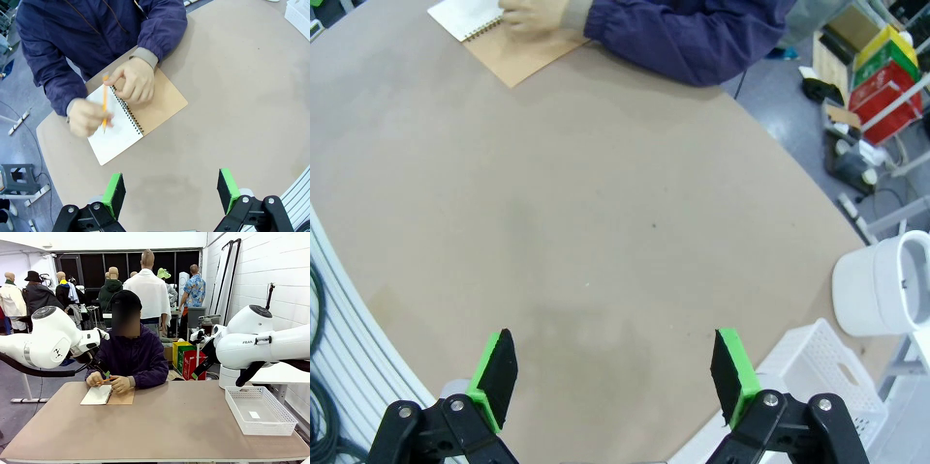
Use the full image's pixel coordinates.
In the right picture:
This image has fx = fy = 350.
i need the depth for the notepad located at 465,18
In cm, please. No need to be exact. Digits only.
48
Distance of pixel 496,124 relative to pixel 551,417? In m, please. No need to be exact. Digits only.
0.38
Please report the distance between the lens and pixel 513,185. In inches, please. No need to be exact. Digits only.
17
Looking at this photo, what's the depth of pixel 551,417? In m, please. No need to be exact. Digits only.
0.36
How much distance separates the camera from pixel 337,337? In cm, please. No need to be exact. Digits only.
43
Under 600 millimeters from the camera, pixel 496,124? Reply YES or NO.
YES.
